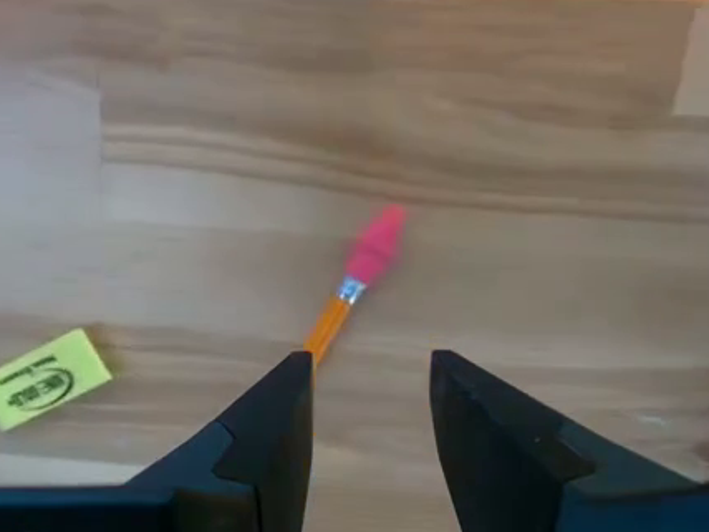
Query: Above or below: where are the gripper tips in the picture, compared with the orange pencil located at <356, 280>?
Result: below
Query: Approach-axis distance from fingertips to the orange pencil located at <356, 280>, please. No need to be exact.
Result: 6 cm
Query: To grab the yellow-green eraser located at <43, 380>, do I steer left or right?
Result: left
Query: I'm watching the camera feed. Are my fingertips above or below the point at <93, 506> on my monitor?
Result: above
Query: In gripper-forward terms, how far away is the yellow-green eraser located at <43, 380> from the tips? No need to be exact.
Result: 6 cm
